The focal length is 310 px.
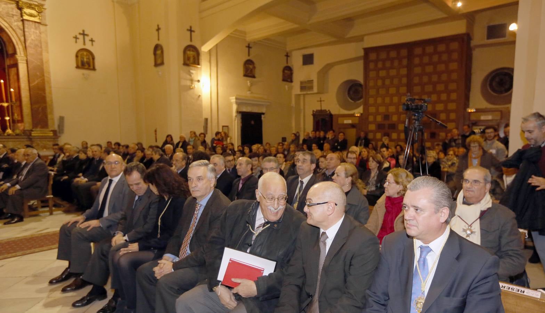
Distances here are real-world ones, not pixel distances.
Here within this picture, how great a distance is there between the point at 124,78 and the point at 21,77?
9.99 feet

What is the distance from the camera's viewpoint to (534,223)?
2744 millimetres

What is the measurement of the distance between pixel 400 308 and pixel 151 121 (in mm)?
11093

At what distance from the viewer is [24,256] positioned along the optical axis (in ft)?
13.5

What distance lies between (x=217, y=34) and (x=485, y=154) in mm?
8174

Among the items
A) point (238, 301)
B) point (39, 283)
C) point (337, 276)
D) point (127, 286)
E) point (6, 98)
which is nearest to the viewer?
point (337, 276)

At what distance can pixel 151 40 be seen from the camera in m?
10.7

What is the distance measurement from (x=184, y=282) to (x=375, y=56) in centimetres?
1139

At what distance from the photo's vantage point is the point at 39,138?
31.2 ft

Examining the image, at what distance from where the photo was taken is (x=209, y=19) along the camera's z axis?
33.0 feet

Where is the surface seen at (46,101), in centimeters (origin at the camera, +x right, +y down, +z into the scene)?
(-707, -174, 983)

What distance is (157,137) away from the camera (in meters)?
10.9

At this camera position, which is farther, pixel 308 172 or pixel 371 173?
pixel 371 173

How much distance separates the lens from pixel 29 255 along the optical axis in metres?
4.17

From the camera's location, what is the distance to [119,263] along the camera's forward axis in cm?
269

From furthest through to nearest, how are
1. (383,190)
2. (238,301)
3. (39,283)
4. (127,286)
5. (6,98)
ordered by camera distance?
(6,98), (383,190), (39,283), (127,286), (238,301)

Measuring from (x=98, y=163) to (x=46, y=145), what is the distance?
13.8 ft

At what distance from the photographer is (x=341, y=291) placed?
1.72m

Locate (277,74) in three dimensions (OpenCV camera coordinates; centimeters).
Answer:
(21, -361, 1385)

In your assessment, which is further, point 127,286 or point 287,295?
point 127,286

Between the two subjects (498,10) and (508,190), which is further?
(498,10)

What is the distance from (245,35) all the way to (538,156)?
11.5 metres

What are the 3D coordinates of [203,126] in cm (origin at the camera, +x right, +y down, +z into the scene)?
(-240, -103, 1093)
